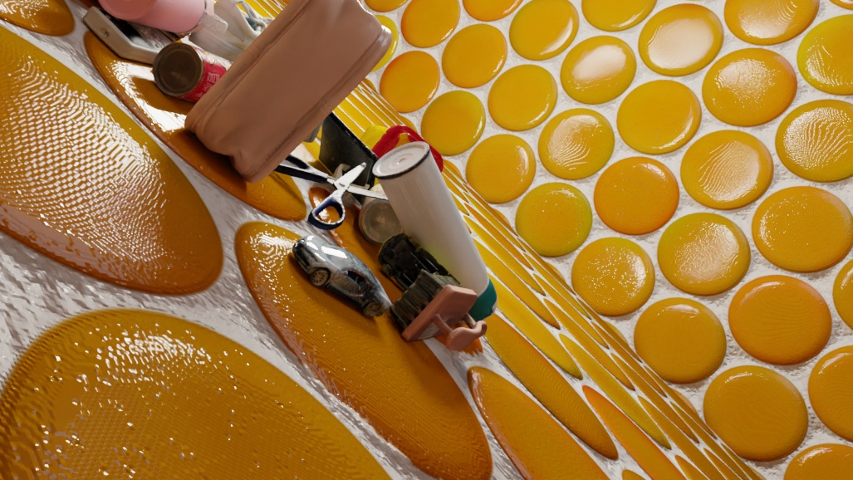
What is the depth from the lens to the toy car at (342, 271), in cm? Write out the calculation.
Opposite edges: (293, 245), (391, 303)
Real span across the view ≈ 9.7 cm
Span in the image = √((391 - 293)² + (303 - 245)²) = 114 px
Focal length ≈ 760 px
Distance from the camera = focal length · real span / span in the image = 760 · 9.7 / 114 = 64.7 cm
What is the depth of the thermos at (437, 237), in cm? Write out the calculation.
Opposite edges: (395, 147), (481, 319)
Real span across the view ≈ 21.8 cm
Span in the image = √((481 - 395)² + (319 - 147)²) = 192 px
Distance from the camera = focal length · real span / span in the image = 760 · 21.8 / 192 = 86.3 cm
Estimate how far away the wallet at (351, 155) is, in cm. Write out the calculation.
Opposite edges: (321, 130), (374, 184)
Real span across the view ≈ 10.0 cm
Span in the image = √((374 - 321)² + (184 - 130)²) = 76 px
Distance from the camera = focal length · real span / span in the image = 760 · 10.0 / 76 = 100.0 cm
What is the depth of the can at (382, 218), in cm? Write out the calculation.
Opposite edges: (365, 198), (386, 241)
Real span across the view ≈ 5.8 cm
Span in the image = √((386 - 365)² + (241 - 198)²) = 48 px
Distance from the camera = focal length · real span / span in the image = 760 · 5.8 / 48 = 91.8 cm
